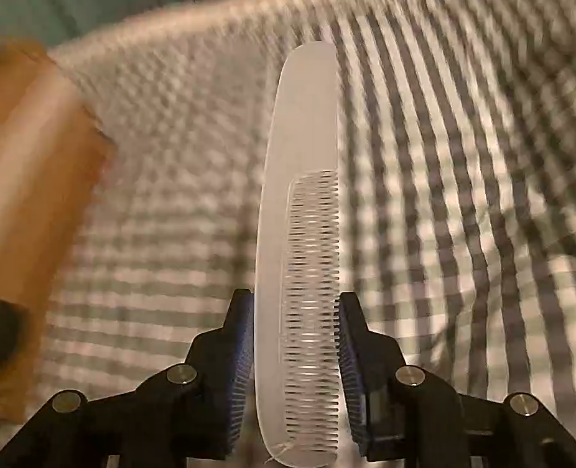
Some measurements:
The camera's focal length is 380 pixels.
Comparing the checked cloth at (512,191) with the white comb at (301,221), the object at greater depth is the checked cloth.
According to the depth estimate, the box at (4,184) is 201 mm from the camera.
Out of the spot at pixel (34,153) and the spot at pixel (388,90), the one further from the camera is the spot at pixel (388,90).
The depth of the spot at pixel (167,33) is 414 mm.
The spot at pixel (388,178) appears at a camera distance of 242 mm.
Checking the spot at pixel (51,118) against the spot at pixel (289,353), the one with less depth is the spot at pixel (289,353).
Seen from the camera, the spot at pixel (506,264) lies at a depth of 165 mm.
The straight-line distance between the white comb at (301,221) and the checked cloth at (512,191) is 139 mm.
